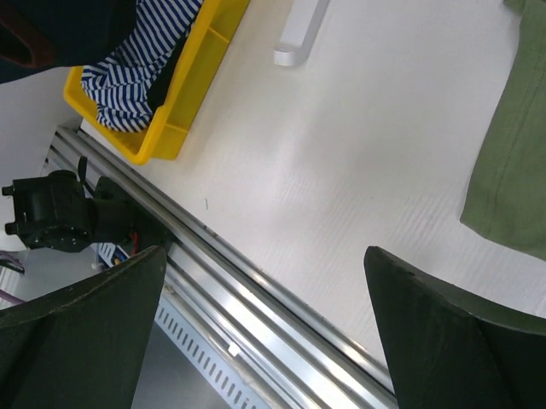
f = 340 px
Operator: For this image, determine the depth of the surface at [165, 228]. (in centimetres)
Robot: 45.8
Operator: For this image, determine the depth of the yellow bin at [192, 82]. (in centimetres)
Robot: 40.9
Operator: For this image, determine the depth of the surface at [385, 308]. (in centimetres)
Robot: 12.4
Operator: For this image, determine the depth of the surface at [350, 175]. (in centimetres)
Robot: 32.8
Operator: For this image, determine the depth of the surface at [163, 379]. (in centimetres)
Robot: 44.6
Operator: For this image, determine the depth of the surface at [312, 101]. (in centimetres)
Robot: 35.6
